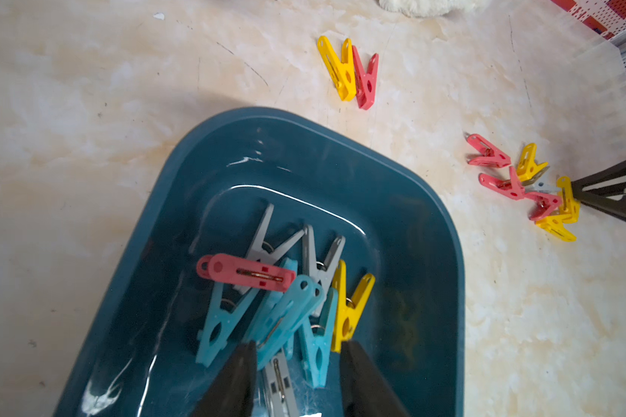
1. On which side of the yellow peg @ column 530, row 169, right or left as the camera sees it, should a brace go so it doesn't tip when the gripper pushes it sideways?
right
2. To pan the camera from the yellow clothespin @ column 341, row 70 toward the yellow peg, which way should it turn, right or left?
right
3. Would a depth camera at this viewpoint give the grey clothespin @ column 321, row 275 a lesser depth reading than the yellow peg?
yes
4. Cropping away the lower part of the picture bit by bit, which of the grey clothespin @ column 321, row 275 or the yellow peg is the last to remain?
the yellow peg
